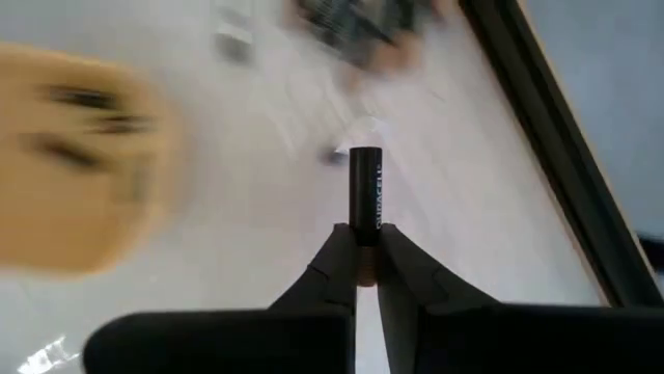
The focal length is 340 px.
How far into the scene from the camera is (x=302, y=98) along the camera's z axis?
20.8cm

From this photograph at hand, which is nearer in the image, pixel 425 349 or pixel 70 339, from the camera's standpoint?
pixel 425 349

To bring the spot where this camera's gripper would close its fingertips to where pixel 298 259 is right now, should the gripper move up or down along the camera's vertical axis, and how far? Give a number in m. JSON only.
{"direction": "down", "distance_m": 0.028}

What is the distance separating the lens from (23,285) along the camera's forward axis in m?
0.210

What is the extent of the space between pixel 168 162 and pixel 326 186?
9.9cm

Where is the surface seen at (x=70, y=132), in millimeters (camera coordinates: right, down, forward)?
(-158, -33, 201)

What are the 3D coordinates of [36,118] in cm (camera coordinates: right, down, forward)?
(-17.7, -4.1, 20.0)

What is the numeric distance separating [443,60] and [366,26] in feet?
0.173

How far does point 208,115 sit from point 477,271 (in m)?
0.200

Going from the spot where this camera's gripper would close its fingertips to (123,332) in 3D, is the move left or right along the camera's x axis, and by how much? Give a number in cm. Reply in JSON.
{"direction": "left", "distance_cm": 3.2}

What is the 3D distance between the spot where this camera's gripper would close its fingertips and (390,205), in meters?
0.110

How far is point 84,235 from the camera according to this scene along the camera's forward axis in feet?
0.668

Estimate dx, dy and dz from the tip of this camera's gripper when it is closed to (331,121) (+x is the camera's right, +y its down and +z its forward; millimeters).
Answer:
(-11, -59, 101)

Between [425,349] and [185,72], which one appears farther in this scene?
[185,72]

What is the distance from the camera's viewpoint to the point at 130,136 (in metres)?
0.203

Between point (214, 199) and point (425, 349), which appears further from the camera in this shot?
point (214, 199)

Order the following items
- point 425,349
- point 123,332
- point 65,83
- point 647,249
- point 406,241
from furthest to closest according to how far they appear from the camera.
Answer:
1. point 647,249
2. point 65,83
3. point 406,241
4. point 425,349
5. point 123,332

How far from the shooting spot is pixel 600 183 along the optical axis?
0.672 feet

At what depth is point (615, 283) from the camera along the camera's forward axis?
8.62 inches

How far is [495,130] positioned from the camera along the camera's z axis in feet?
0.702

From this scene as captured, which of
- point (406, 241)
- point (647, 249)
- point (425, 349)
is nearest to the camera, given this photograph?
point (425, 349)

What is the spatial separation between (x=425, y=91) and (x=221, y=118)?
0.421ft

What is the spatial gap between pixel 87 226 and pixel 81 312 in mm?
57

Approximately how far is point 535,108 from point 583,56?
4.7cm

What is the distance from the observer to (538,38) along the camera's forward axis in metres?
0.208

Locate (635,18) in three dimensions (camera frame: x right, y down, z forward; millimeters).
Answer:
(192, -106, 210)

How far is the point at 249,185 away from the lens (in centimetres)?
21.1
